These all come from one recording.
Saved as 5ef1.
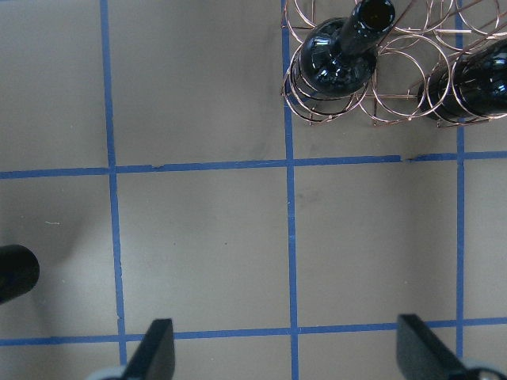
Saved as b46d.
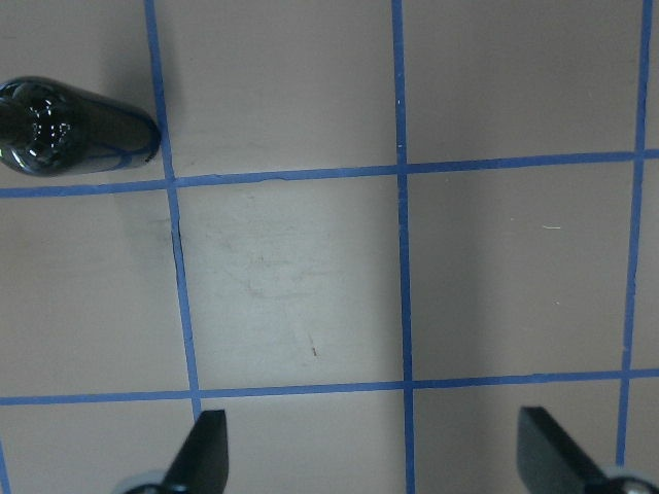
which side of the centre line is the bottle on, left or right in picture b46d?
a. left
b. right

a

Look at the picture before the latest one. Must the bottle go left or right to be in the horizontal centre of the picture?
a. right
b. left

b

